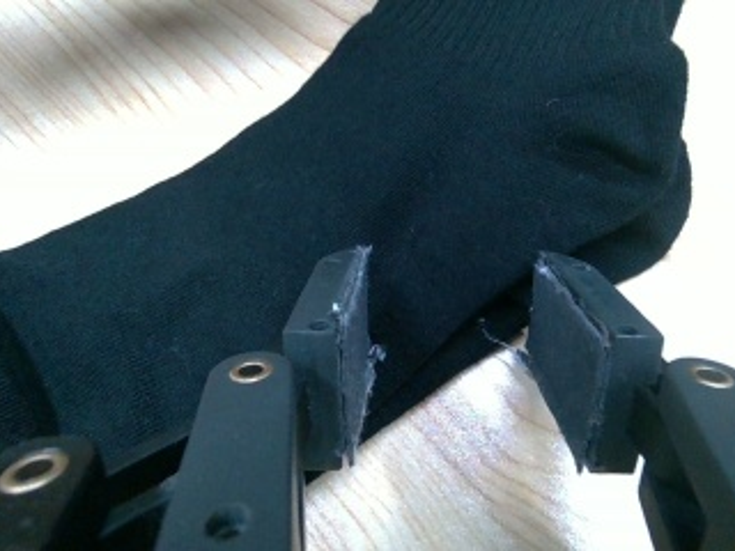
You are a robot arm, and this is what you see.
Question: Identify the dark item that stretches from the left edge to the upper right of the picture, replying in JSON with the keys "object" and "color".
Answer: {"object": "sock", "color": "black"}

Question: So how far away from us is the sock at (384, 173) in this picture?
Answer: about 11.9 cm

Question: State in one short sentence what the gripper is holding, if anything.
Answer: The gripper is open and isn't holding anything.

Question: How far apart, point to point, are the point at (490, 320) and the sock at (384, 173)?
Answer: about 4.5 cm

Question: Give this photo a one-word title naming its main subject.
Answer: Sock

